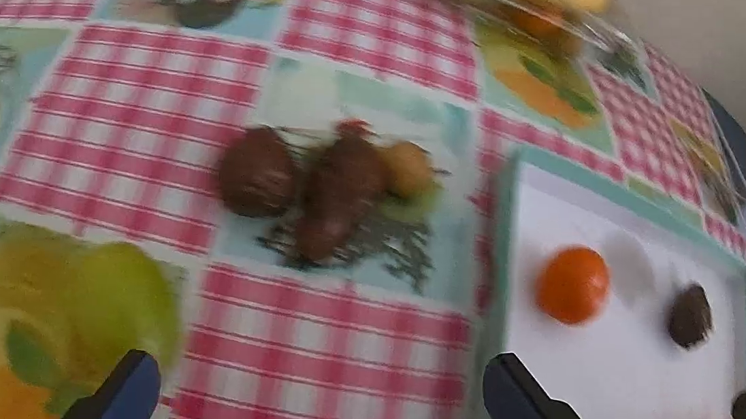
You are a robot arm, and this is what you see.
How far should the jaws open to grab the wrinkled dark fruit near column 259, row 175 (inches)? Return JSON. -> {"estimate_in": 1.3}
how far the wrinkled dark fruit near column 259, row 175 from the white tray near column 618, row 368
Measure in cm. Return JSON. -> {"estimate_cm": 22.2}
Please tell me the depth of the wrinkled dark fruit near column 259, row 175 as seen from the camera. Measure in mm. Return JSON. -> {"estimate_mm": 165}
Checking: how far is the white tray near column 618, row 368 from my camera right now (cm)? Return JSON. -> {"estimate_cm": 18.6}
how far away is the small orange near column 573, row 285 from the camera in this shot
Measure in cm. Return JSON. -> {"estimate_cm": 16.7}
